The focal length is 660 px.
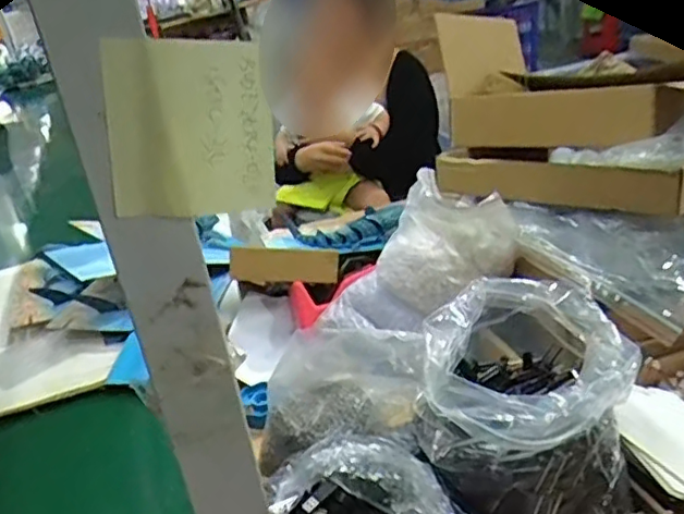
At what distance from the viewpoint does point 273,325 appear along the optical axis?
3.444 feet

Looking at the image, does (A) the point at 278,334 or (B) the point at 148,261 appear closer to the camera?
(B) the point at 148,261

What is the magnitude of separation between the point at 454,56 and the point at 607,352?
61.9 cm

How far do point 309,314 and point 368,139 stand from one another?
67.3 centimetres

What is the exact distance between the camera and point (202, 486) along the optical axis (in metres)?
0.359

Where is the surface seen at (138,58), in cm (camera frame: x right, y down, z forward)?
(-8.3, -8.1, 27.2)

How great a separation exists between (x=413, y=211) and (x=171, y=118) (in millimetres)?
703

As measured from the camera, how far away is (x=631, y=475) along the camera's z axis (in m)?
0.661

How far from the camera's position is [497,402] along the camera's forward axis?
1.837ft

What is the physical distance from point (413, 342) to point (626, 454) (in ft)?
0.798

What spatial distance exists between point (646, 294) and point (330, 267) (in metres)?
0.452

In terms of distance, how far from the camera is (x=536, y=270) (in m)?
0.879

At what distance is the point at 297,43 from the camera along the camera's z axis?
162.3cm

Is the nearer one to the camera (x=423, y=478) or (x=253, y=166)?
(x=253, y=166)

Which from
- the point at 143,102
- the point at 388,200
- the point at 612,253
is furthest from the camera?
the point at 388,200

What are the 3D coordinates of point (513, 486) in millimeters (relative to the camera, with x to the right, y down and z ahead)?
(152, 203, 587)

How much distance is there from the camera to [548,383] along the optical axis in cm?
72.7

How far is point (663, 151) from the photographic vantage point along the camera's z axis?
0.819 m

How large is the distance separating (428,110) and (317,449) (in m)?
1.287

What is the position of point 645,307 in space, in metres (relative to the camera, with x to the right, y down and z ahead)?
(0.346, 0.058, 0.756)

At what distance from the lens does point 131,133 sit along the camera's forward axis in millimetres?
285

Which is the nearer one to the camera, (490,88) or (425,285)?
(425,285)

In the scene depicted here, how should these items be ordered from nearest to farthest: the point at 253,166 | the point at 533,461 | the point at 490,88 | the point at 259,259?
the point at 253,166, the point at 533,461, the point at 259,259, the point at 490,88
